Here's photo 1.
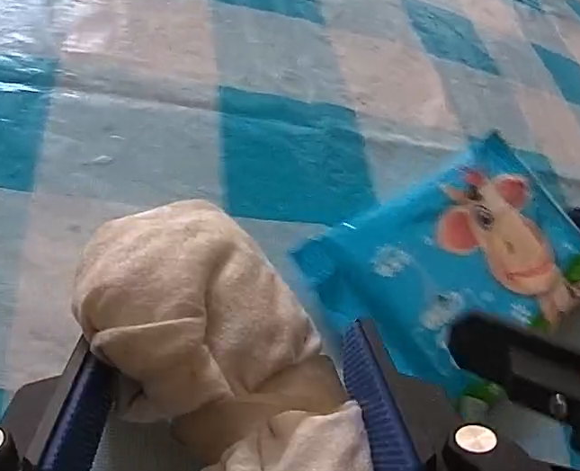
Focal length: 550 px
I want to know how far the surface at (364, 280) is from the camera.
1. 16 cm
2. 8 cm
1
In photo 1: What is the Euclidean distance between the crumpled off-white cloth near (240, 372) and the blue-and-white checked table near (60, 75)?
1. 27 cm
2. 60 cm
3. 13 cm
3
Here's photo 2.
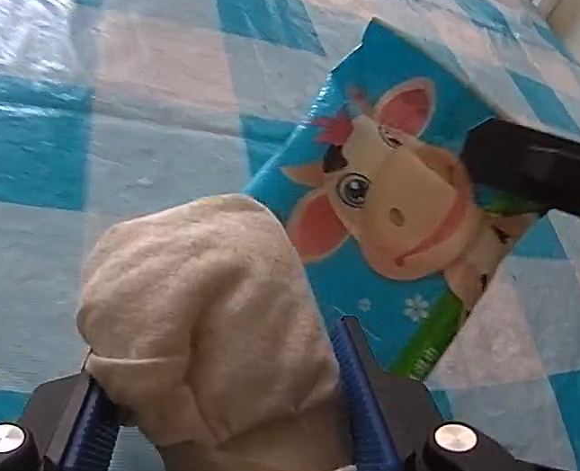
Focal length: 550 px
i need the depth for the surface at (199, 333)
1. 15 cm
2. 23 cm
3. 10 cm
3
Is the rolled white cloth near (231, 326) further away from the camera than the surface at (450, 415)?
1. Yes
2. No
2
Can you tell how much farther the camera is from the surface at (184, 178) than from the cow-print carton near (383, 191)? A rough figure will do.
3 cm
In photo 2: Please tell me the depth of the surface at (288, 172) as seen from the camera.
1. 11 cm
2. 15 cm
2
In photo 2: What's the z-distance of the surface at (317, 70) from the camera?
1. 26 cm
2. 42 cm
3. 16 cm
1
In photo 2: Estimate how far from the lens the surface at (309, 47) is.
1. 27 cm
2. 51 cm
1
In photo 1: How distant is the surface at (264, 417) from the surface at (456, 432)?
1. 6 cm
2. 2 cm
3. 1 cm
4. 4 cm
4
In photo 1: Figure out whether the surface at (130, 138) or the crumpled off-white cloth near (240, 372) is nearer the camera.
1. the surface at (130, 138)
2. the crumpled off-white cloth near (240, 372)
2
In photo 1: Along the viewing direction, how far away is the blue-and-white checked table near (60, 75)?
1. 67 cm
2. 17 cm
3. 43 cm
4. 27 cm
2
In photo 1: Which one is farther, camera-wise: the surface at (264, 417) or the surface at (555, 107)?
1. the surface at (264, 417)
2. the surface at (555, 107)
2
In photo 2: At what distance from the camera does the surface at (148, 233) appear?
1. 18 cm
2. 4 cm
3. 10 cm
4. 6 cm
3
